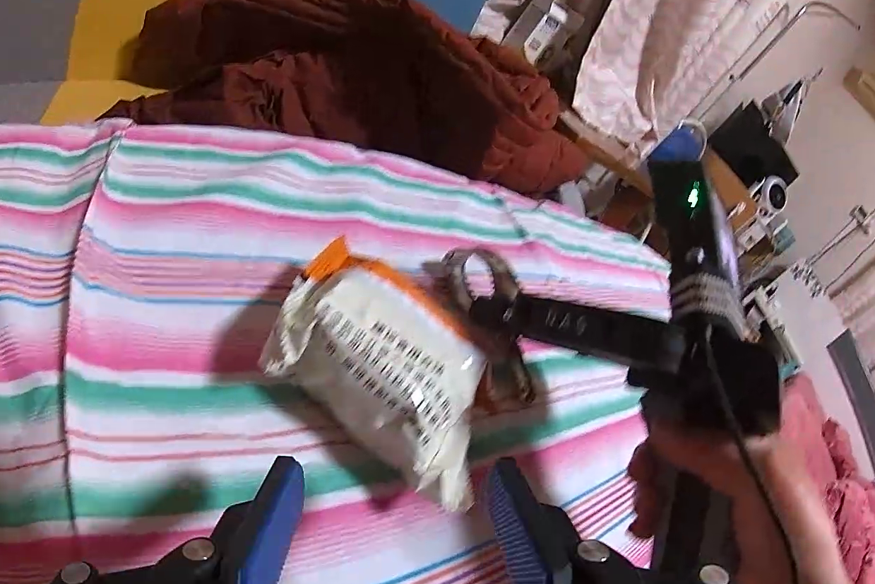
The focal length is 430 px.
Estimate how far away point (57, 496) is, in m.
0.12
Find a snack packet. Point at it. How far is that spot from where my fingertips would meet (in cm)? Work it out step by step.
Where the fingertips would meet: at (392, 463), depth ≈ 13.1 cm
Snack packet: at (359, 336), depth ≈ 16.0 cm
Forward = object depth - fingertip depth = 16.0 - 13.1 = 2.9 cm
Right of the fingertips ≈ -1.3 cm
Down from the fingertips ≈ -4.0 cm
Distance = sqrt(forward^2 + right^2 + down^2) = sqrt(2.9^2 + (-1.3)^2 + (-4.0)^2) = 5.1 cm
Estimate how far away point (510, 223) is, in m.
0.39
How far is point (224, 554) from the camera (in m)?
0.08
